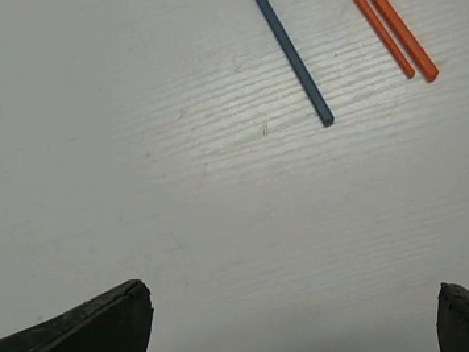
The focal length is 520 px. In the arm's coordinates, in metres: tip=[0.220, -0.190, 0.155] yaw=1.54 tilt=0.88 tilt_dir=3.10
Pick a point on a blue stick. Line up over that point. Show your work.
Blue stick: pixel (274, 21)
Spot straight below the gripper: (299, 263)
Offset right in the picture ≈ -0.013 m
Offset up in the picture ≈ 0.135 m
Picture right, in the arm's axes = (cos(yaw), sin(yaw)) = (cos(1.54), sin(1.54)) = (0.031, 1.000)
Picture up, in the arm's axes = (-sin(yaw), cos(yaw)) = (-1.000, 0.031)
Move = offset right × picture right + offset up × picture up = -0.013 × (0.031, 1.000) + 0.135 × (-1.000, 0.031) = (-0.135, -0.009) m
Target = tip + move = (0.220, -0.190) + (-0.135, -0.009) = (0.085, -0.199) m
Length of the move = √((-0.135)² + (-0.009)²) = 0.135 m
Lined up before moving (within 0.02 m)? 0.135 ≥ 0.02, so no
